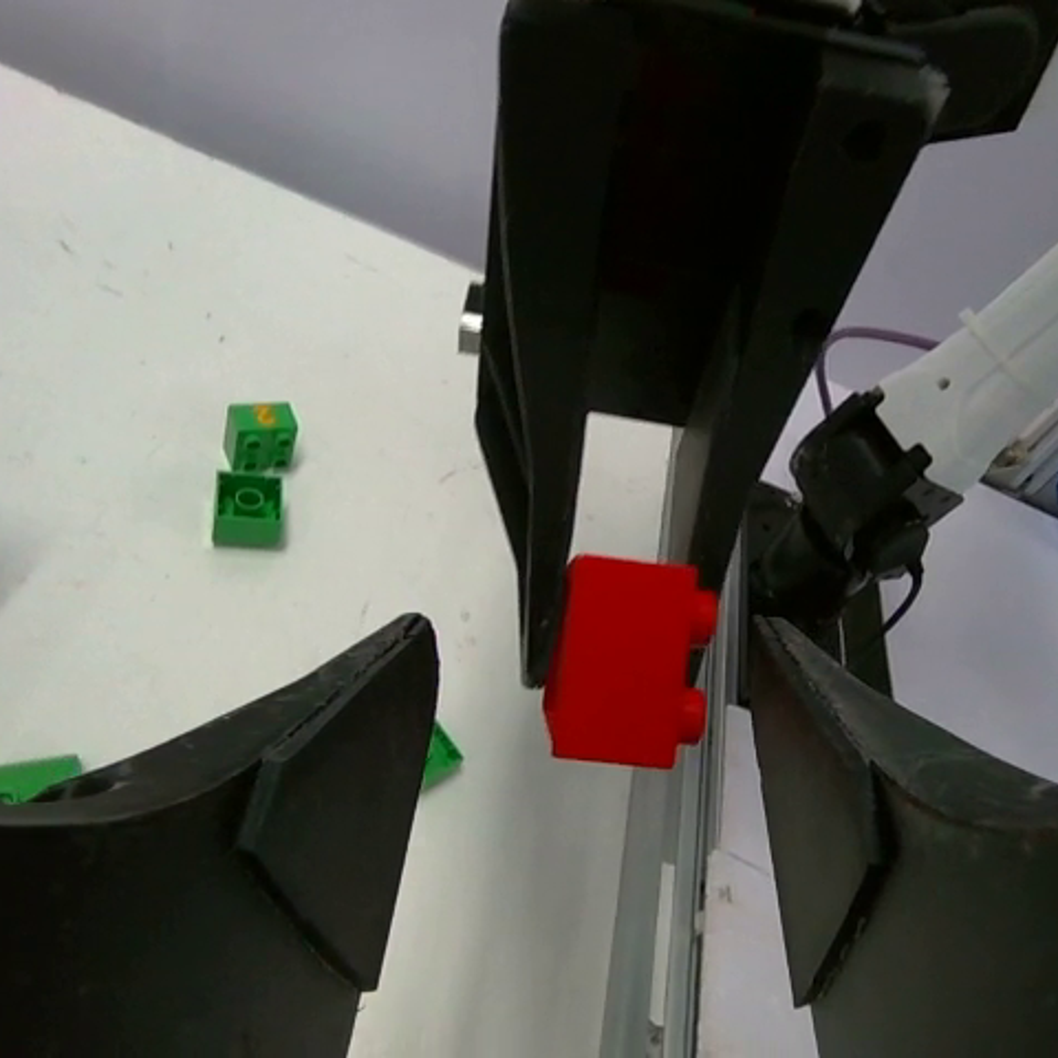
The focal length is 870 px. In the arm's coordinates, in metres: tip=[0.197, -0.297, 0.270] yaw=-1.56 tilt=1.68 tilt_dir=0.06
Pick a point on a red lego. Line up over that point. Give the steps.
Red lego: pixel (620, 704)
Spot straight below the gripper: (589, 634)
Offset right in the image ≈ 0.003 m
Offset up in the image ≈ -0.018 m
Image right, in the arm's axes = (cos(yaw), sin(yaw)) = (cos(-1.56), sin(-1.56)) = (0.011, -1.000)
Image up, in the arm's axes = (-sin(yaw), cos(yaw)) = (1.000, 0.011)
Move = offset right × image right + offset up × image up = 0.003 × (0.011, -1.000) + (-0.018) × (1.000, 0.011) = (-0.018, -0.003) m
Goal = tip + move = (0.197, -0.297) + (-0.018, -0.003) = (0.179, -0.300) m
Distance to move = √((-0.018)² + (-0.003)²) = 0.018 m
Lined up to begin with (within 0.02 m)? 0.018 < 0.02, so yes
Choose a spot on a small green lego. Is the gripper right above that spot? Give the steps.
Small green lego: pixel (247, 497)
Spot straight below the gripper: (589, 634)
Offset right in the image ≈ -0.104 m
Offset up in the image ≈ 0.232 m
Image right, in the arm's axes = (cos(yaw), sin(yaw)) = (cos(-1.56), sin(-1.56)) = (0.011, -1.000)
Image up, in the arm's axes = (-sin(yaw), cos(yaw)) = (1.000, 0.011)
Move = offset right × image right + offset up × image up = -0.104 × (0.011, -1.000) + 0.232 × (1.000, 0.011) = (0.231, 0.107) m
Goal = tip + move = (0.197, -0.297) + (0.231, 0.107) = (0.428, -0.190) m
Distance to move = √(0.231² + 0.107²) = 0.255 m
Lined up (within 0.02 m)? 0.255 ≥ 0.02, so no
